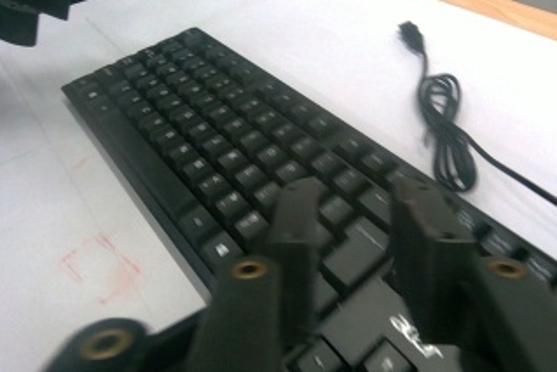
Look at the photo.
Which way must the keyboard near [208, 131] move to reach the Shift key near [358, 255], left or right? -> right
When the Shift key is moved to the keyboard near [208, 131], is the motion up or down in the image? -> up
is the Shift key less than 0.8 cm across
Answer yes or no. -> no
